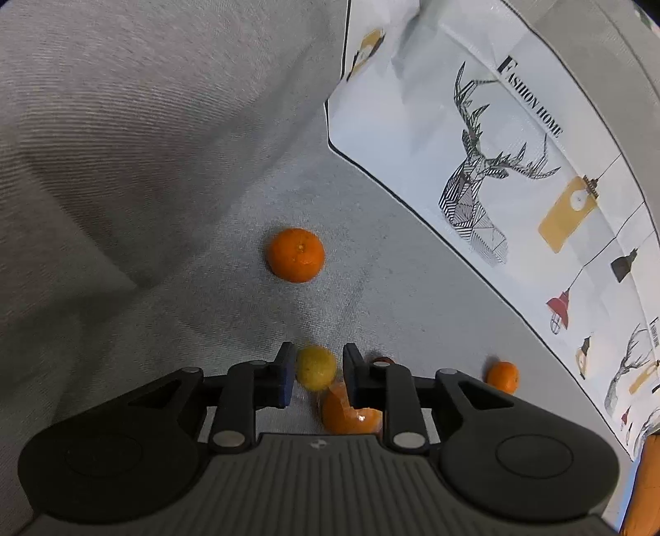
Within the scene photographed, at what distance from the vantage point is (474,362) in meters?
0.27

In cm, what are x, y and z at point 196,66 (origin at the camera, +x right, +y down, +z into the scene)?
(-4.5, -7.6, 8.5)

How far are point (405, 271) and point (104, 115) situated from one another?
0.25 m

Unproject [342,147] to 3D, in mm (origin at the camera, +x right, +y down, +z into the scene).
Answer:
(21, -123, 278)

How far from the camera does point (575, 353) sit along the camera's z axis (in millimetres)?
379

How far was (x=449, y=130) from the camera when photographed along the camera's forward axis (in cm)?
31.9

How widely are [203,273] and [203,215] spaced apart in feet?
0.13

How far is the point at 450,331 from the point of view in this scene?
0.889ft

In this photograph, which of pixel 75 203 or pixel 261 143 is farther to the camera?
pixel 261 143

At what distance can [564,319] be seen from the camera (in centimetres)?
36.9

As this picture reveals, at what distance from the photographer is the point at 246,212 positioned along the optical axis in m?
0.22

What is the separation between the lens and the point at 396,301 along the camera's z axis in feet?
0.83

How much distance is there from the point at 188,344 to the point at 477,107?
39.2cm

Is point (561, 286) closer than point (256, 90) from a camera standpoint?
No

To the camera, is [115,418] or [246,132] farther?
[246,132]

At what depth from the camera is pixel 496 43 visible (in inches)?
9.39

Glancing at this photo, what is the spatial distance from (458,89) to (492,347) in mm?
304

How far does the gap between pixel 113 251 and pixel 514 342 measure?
392 millimetres

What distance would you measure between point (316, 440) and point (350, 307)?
0.564 ft

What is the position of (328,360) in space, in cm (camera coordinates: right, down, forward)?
(0.5, 5.3, 18.7)

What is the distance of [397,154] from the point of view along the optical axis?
308 millimetres

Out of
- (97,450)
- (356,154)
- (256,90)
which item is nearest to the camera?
(97,450)

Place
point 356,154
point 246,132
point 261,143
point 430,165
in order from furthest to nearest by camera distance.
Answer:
point 430,165
point 356,154
point 261,143
point 246,132
